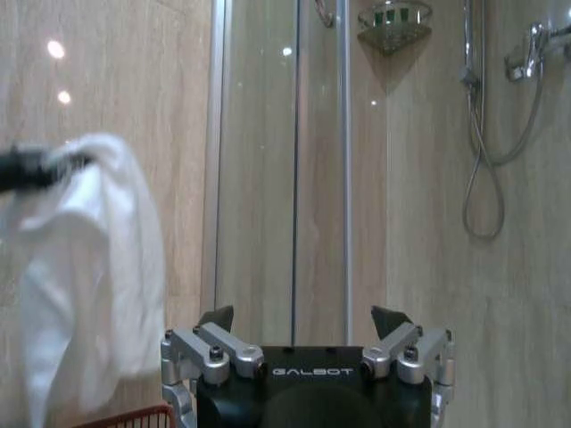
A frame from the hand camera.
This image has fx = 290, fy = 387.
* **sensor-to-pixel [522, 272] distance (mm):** 918
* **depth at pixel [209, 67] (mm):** 859
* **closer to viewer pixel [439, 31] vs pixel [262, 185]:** pixel [262, 185]
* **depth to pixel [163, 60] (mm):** 787
